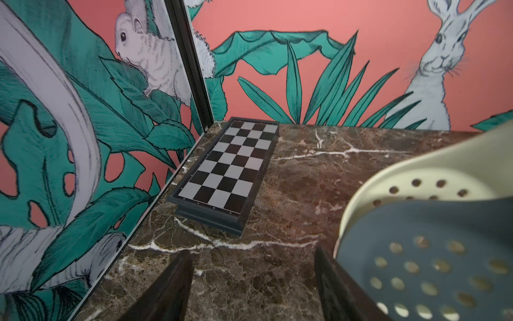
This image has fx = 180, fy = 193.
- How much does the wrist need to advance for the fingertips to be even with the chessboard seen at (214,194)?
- 163 mm
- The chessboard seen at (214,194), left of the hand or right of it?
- Left
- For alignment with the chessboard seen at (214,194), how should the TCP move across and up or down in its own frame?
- 58 mm left; 89 mm down
